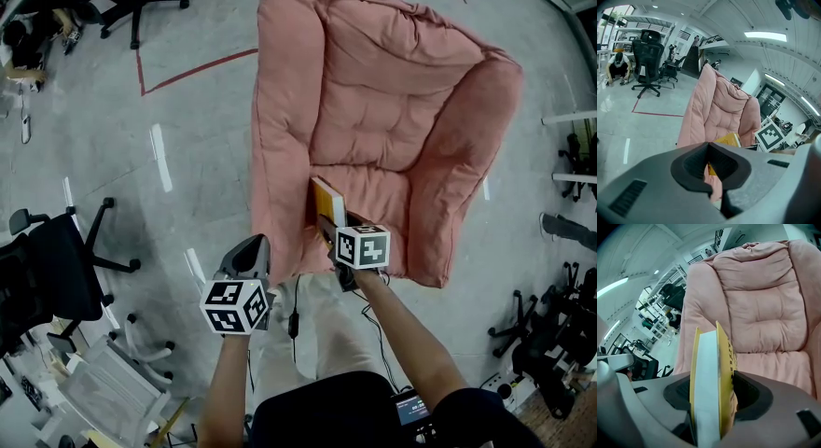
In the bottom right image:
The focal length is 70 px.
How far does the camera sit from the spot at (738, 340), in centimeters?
Depth: 27cm.
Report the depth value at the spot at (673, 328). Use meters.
Its depth is about 2.26m.
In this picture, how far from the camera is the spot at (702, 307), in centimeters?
24cm, roughly.
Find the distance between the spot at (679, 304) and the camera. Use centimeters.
It's 113cm away.
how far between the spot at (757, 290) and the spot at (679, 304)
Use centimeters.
Around 126cm, point to point.
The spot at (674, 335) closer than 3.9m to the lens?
Yes
